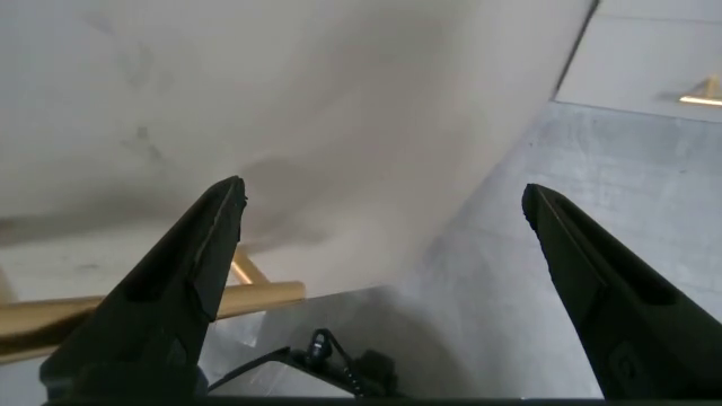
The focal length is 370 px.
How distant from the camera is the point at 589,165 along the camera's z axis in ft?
2.203

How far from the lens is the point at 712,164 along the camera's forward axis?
61.5cm

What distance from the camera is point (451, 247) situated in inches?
28.22

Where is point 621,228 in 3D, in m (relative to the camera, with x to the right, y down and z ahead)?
(0.454, 0.045, 0.636)

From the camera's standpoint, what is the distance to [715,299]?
22.46 inches

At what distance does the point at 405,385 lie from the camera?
0.685m

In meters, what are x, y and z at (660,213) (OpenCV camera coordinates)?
(0.512, 0.019, 0.622)

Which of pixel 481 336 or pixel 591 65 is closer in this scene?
pixel 591 65

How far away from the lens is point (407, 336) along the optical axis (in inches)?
27.81

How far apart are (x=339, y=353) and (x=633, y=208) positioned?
55.8cm

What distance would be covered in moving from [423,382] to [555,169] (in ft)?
1.532

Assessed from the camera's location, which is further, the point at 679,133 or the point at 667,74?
the point at 679,133

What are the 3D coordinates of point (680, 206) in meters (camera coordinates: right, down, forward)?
(0.541, 0.007, 0.615)

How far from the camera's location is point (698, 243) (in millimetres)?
596

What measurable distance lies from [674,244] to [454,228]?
357 mm

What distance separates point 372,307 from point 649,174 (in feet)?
1.830

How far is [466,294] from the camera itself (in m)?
0.688

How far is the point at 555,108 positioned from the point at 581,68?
0.804ft

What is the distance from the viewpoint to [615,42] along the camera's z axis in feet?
1.403

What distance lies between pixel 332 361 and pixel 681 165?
0.670 meters
